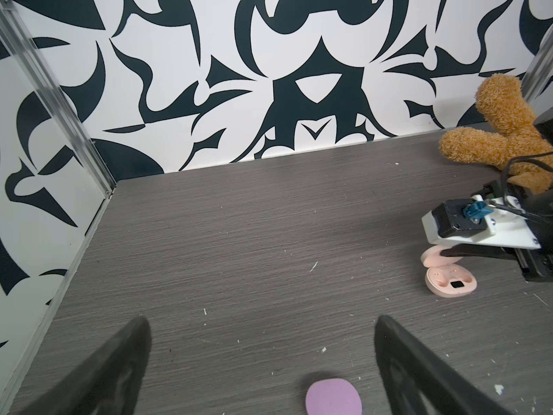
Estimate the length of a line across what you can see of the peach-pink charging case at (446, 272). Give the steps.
Real span ~ 5.3 cm
Endpoints: (426, 285), (458, 265)
Span in the image = sqrt((458 - 426)**2 + (285 - 265)**2) = 38 px
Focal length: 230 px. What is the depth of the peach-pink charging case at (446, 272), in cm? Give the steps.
Depth = focal length * real span / span in the image = 230 * 5.3 / 38 = 32.1 cm
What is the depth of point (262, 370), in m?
0.30
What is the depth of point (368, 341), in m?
0.31
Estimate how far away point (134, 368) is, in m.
0.09
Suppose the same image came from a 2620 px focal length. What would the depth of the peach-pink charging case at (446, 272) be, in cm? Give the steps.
Depth = focal length * real span / span in the image = 2620 * 5.3 / 38 = 365.4 cm
